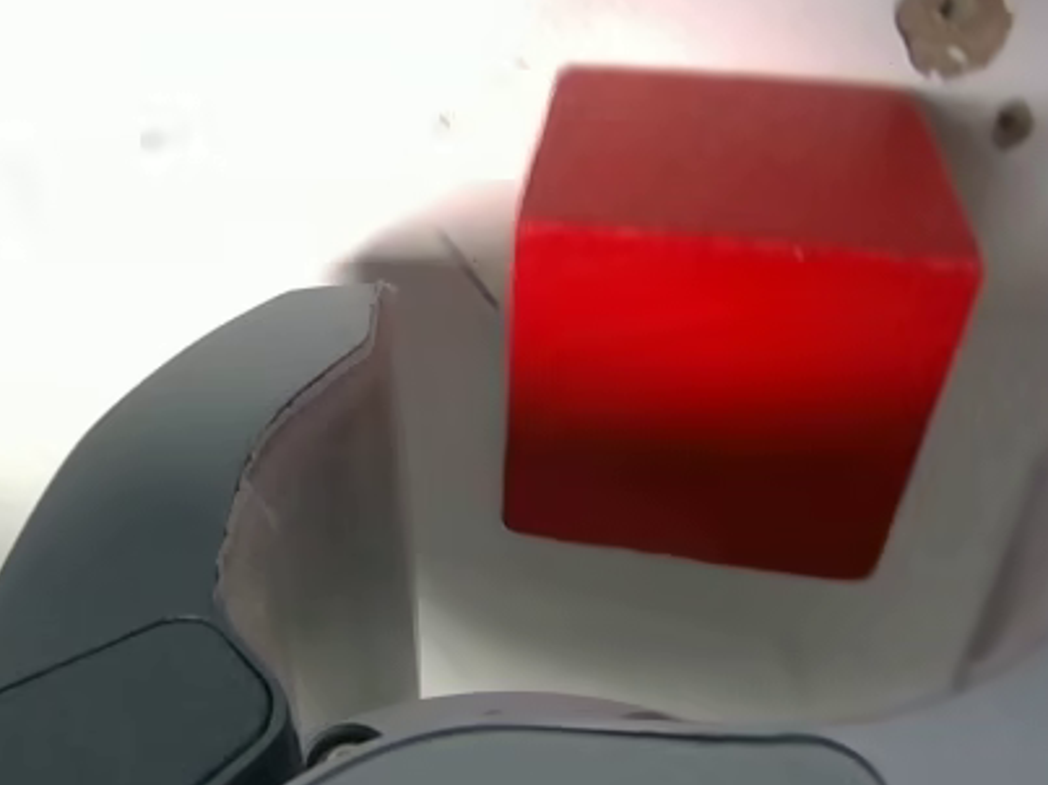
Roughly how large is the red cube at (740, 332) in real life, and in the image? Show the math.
Actual size ≈ 5.4 cm
Edge pixels: (719, 562), (764, 78)
Size in pixels = √((764 − 719)² + (562 − 78)²) = 486 px
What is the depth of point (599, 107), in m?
0.11
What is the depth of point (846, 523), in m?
0.10
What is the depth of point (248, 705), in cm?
6.9
